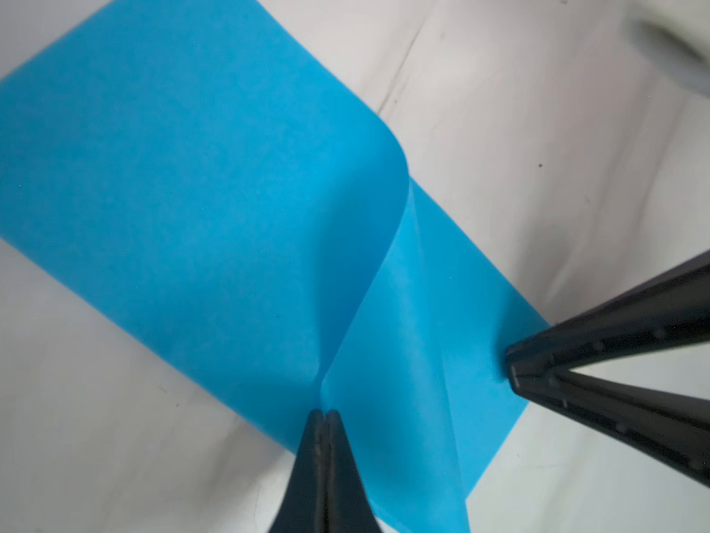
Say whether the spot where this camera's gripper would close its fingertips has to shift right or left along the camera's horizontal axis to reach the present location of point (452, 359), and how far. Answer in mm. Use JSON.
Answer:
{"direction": "right", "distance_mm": 48}

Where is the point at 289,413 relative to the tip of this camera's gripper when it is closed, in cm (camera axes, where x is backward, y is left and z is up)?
(-0.5, 1.2, 0.2)

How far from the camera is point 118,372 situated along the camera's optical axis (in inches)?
3.35

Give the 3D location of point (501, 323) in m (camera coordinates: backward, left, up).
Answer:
(-0.128, -0.058, -0.021)

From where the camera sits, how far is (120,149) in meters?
0.082

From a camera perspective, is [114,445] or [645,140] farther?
[645,140]

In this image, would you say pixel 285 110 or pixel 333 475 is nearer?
pixel 333 475

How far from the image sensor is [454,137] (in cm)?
11.7

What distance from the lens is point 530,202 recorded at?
13.0 centimetres

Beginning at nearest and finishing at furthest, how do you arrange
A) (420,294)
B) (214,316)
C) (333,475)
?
1. (333,475)
2. (214,316)
3. (420,294)

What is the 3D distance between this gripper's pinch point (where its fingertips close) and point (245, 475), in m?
0.032

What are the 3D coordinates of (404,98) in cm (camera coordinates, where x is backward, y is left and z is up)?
(-11.0, -1.8, 5.7)

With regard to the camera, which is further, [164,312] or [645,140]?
[645,140]

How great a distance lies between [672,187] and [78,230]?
0.792ft

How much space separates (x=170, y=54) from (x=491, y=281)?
5.33 inches

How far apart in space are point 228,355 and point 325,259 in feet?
0.142

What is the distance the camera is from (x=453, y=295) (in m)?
0.120

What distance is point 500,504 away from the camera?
133 millimetres

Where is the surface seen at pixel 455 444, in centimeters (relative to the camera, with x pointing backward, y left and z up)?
(-12.3, -3.9, -6.5)

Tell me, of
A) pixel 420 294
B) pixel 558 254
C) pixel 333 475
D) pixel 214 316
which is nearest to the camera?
pixel 333 475

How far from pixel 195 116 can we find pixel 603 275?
0.175 metres

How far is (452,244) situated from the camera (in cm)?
11.9

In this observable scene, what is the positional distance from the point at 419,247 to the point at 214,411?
0.290ft

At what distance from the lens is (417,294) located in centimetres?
11.1

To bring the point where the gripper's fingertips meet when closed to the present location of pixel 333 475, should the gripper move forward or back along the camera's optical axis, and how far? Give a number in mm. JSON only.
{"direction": "back", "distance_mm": 26}

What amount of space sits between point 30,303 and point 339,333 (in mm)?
93

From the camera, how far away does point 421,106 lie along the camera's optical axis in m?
0.112
